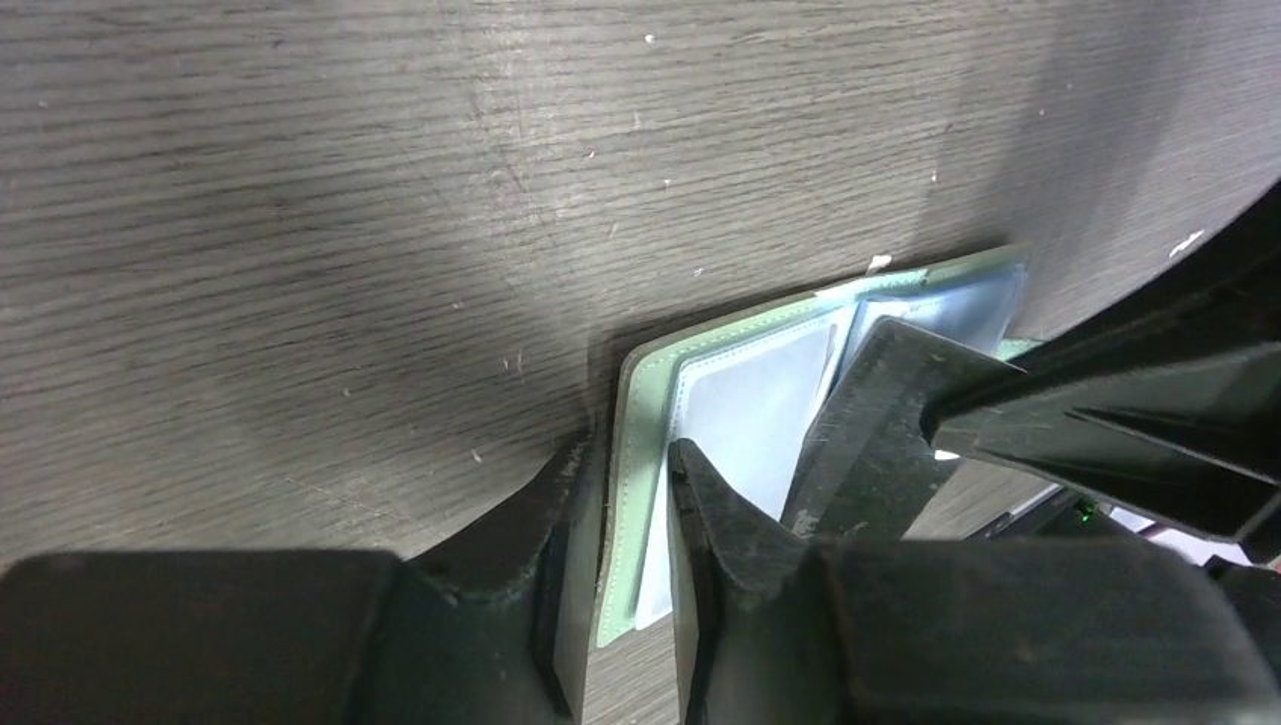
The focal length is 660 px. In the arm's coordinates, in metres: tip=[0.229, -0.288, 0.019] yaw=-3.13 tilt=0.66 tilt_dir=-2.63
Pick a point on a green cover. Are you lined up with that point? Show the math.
Green cover: at (642, 423)
Going straight down, the gripper lands at: (620, 436)
Offset right in the picture ≈ 0.006 m
Offset up in the picture ≈ 0.001 m
Picture right, in the arm's axes = (cos(yaw), sin(yaw)) = (cos(-3.13), sin(-3.13)) = (-1.000, -0.012)
Picture up, in the arm's axes = (-sin(yaw), cos(yaw)) = (0.012, -1.000)
Move = offset right × picture right + offset up × picture up = 0.006 × (-1.000, -0.012) + 0.001 × (0.012, -1.000) = (-0.006, -0.001) m
Target = tip + move = (0.229, -0.288) + (-0.006, -0.001) = (0.223, -0.289) m
Length of the move = √((-0.006)² + (-0.001)²) = 0.006 m
Lined up (within 0.02 m)? 0.006 < 0.02, so yes
